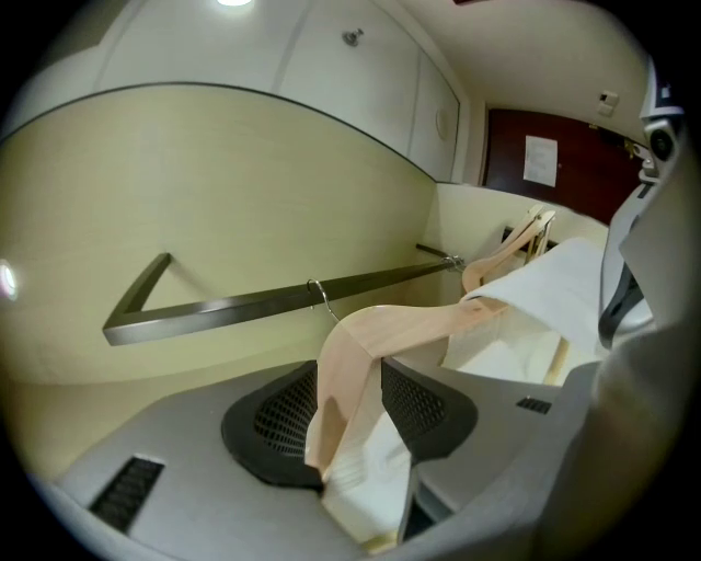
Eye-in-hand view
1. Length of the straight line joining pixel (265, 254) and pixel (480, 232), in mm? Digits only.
699
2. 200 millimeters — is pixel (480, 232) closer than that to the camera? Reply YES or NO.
NO
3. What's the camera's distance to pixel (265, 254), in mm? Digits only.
314
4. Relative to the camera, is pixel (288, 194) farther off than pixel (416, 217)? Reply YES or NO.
NO
